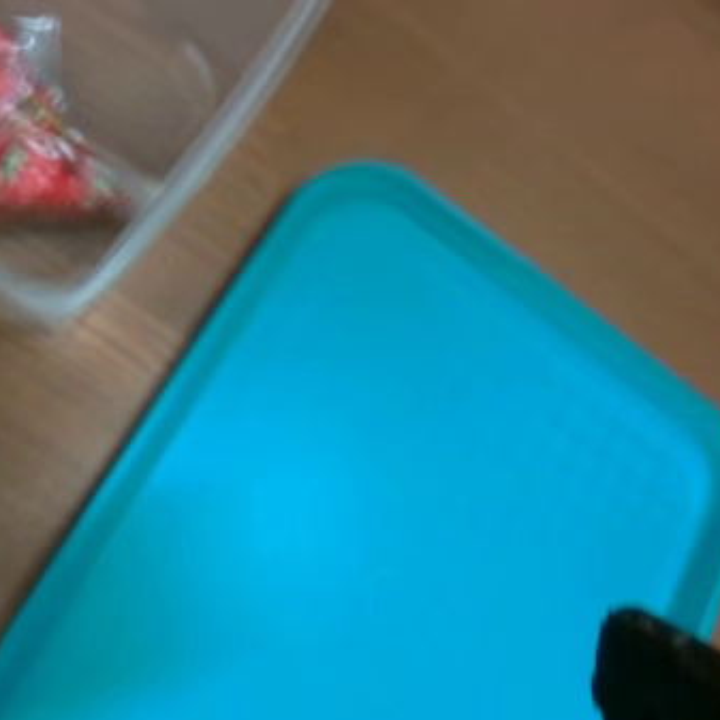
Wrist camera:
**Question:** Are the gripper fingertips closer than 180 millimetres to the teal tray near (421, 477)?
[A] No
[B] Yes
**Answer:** A

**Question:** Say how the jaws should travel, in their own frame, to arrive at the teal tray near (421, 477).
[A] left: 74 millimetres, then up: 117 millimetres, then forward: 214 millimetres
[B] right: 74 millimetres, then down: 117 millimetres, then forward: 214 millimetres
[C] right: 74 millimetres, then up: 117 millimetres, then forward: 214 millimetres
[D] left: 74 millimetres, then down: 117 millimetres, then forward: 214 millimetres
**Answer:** B

